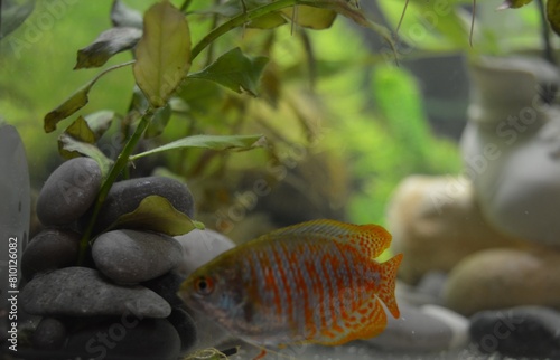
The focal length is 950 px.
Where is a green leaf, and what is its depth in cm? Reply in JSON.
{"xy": [211, 143], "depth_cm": 28.6}
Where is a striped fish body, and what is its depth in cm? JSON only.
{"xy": [300, 285], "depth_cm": 25.3}
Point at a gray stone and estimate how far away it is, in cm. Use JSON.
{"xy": [87, 295], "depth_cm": 27.2}
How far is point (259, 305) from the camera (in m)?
0.248
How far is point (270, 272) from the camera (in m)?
0.251
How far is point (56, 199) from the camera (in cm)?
28.9
